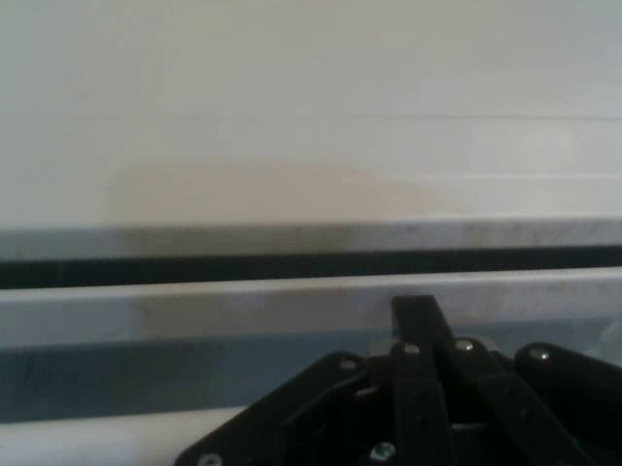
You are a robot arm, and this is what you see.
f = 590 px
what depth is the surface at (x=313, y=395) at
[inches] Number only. 4.8
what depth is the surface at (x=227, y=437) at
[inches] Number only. 4.3
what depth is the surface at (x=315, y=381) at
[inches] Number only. 5.0
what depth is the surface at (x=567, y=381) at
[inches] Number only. 5.2
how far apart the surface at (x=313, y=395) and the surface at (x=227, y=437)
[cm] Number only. 2.1
